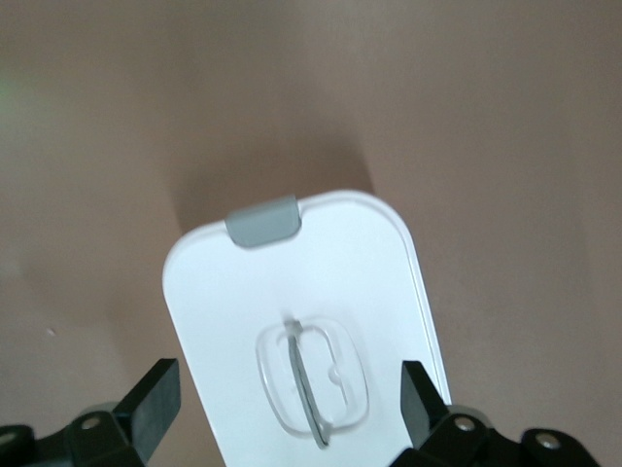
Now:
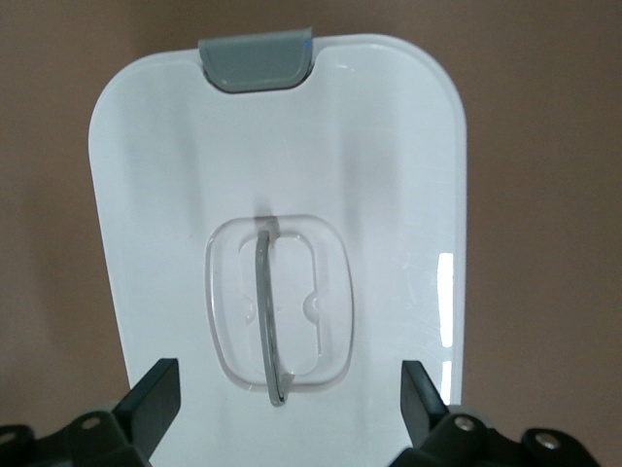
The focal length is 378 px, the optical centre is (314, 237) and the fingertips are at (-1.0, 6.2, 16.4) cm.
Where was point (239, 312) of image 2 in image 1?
[285, 386]
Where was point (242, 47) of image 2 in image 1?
[253, 220]
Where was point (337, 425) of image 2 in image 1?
[370, 453]
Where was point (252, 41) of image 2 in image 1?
[258, 216]
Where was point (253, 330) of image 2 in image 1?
[297, 396]
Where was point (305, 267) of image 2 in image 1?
[324, 348]
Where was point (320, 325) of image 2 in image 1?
[343, 385]
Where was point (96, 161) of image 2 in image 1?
[172, 304]
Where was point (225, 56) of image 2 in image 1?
[243, 226]
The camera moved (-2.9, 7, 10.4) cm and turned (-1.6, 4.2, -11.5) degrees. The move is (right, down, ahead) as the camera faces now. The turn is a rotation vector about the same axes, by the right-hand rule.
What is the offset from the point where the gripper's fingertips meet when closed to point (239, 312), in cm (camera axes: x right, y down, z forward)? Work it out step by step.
Same point in image 1: (285, 386)
Lens distortion: small
Corrected for the turn = (285, 386) rotated by (1.6, -4.2, 11.5) degrees = (229, 364)
Parallax in y = 364 - 312 = 52 px
Pixels from centre = 364 - 237 = 127 px
Depth = (focal length * move down - pixels from centre * move ahead) / parallax = (378 * 7 - 127 * 10.4) / 52 = (2646 - 1320.8) / 52 = 1325.2 / 52 = 25.5 cm
Right of the camera = (x - centre x) * depth / focal length = (239 - 314) * 25.5 / 378 = -5.1 cm
Down from the camera = (y - centre y) * depth / focal length = (312 - 237) * 25.5 / 378 = 5.1 cm
Offset = (right, down, depth) - fingertips = (-5.1, 5.1, 25.5) - (-1.0, 6.2, 16.4) = (-4.1, -1.1, 9.1) cm
Between the fingers? no
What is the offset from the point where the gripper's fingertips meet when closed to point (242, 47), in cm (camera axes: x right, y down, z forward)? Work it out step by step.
Same point in image 1: (253, 220)
Lens distortion: small
Corrected for the turn = (253, 220) rotated by (1.6, -4.2, 11.5) degrees = (230, 194)
Parallax in y = 194 - 47 = 147 px
Pixels from centre = 194 - 237 = -43 px
Depth = (focal length * move down - pixels from centre * move ahead) / parallax = (378 * 7 - (-43) * 10.4) / 147 = (2646 - (-447.2)) / 147 = 3093.2 / 147 = 21.0 cm
Right of the camera = (x - centre x) * depth / focal length = (242 - 314) * 21.0 / 378 = -4.0 cm
Down from the camera = (y - centre y) * depth / focal length = (47 - 237) * 21.0 / 378 = -10.6 cm
Offset = (right, down, depth) - fingertips = (-4.0, -10.6, 21.0) - (-1.0, 6.2, 16.4) = (-3.0, -16.8, 4.6) cm
Between the fingers? no
